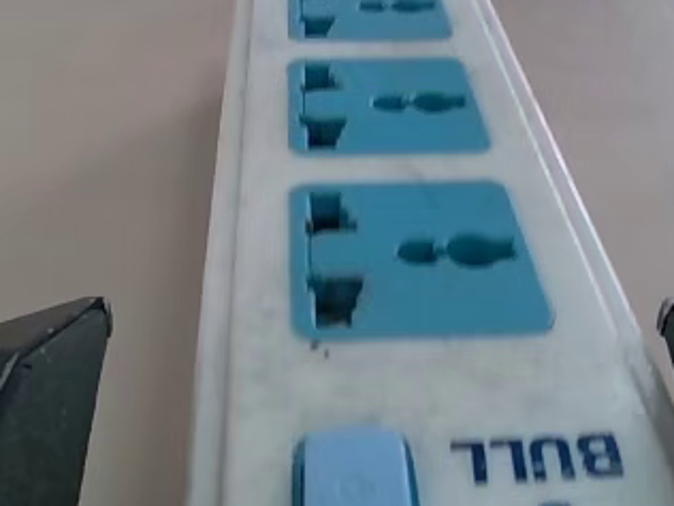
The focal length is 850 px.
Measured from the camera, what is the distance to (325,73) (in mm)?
155

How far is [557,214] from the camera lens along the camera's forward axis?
12.3 centimetres

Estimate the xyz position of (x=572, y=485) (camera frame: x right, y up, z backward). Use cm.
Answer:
(2.4, -2.4, -8.6)

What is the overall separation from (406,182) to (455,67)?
3.9cm

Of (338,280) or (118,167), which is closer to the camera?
(338,280)

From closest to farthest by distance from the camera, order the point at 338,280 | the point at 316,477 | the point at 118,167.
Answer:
1. the point at 316,477
2. the point at 338,280
3. the point at 118,167

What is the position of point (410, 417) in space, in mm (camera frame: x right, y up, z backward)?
(8, -18, -93)

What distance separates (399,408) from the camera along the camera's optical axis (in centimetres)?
9.3

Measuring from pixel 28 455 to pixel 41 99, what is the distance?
0.468 feet

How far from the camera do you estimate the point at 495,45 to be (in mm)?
167

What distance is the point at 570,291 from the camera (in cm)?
11.0

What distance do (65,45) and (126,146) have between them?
0.052m

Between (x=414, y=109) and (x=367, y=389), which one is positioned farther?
(x=414, y=109)

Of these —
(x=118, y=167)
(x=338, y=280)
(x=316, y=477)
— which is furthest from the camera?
(x=118, y=167)

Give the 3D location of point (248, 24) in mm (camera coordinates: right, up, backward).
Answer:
(-18, 46, -171)

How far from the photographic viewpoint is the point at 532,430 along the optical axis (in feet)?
0.301

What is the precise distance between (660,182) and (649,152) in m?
0.011

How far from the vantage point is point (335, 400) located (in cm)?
9.3

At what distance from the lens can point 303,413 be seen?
9.1 centimetres

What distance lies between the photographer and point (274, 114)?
5.58 inches

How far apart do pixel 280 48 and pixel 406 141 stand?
1.55 inches

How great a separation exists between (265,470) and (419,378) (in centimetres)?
2.2
